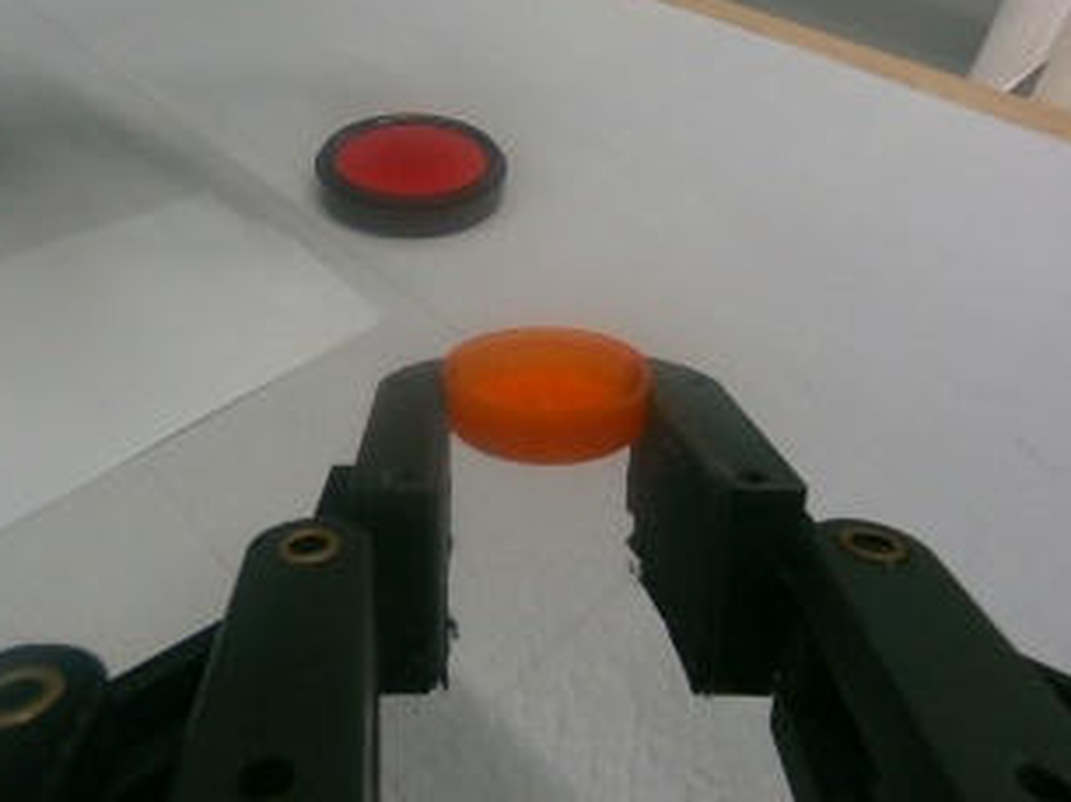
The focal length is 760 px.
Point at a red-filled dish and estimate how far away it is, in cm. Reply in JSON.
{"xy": [411, 173], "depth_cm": 26.8}
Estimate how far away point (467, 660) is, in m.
0.15
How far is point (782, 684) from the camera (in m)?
0.07
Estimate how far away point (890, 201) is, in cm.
29.1
